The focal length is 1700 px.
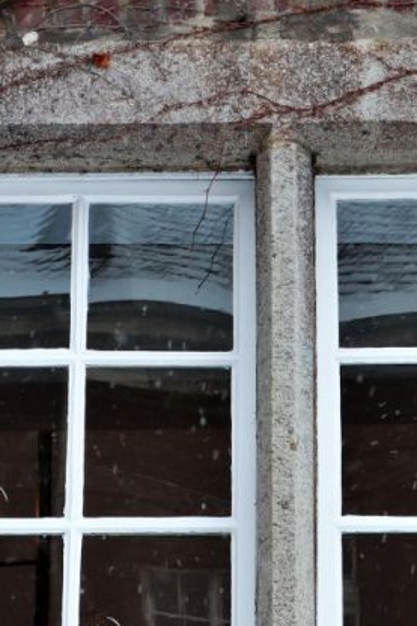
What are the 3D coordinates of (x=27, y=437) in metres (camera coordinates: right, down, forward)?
(-0.43, 0.30, 4.10)

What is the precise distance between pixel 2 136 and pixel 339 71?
0.81 meters

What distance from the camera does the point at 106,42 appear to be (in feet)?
13.3

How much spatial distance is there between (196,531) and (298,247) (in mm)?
707

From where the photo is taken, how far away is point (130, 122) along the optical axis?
402 cm

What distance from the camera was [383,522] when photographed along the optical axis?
3959 mm

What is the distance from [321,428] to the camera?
13.2 feet

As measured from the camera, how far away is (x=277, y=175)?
13.1ft

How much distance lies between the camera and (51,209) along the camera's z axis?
4232mm

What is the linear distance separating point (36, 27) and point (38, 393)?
875 millimetres

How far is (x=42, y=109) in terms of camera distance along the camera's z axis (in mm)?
4039

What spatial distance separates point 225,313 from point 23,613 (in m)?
0.86

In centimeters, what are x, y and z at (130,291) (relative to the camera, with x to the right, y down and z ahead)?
(-19, -5, 419)

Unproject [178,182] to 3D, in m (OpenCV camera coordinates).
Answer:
(-0.07, -0.32, 4.19)

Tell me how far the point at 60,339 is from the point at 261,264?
1.77ft

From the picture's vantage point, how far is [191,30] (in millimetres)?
4072

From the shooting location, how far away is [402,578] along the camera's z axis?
397 cm

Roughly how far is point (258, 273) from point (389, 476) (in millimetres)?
574
